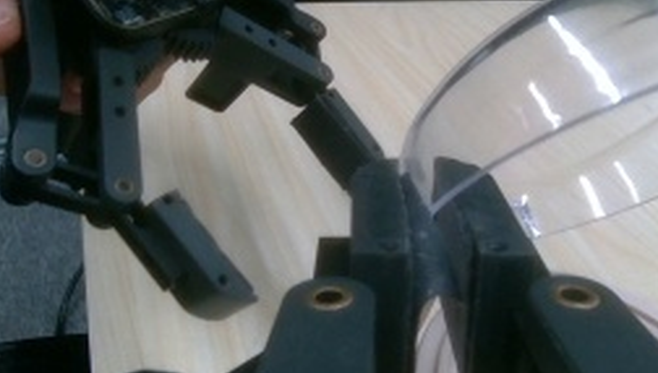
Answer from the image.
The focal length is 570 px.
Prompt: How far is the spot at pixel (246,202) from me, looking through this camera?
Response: About 0.292 m

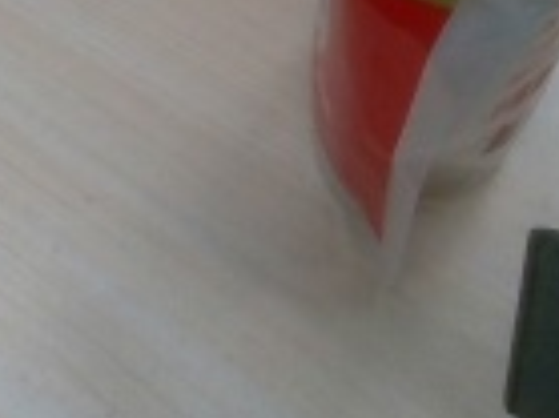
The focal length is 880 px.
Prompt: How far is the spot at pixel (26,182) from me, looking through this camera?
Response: About 0.182 m

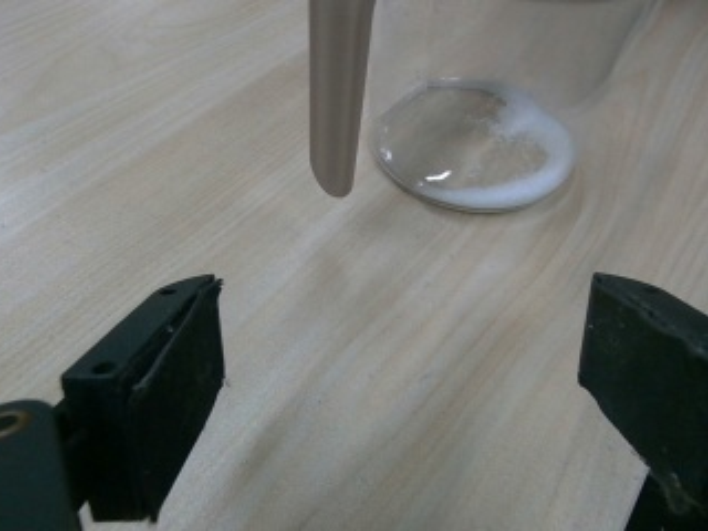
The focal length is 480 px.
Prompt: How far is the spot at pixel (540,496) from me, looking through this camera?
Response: About 0.119 m

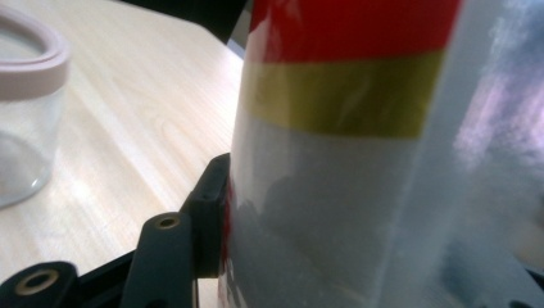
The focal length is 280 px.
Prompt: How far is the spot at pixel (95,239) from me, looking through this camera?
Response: About 0.180 m

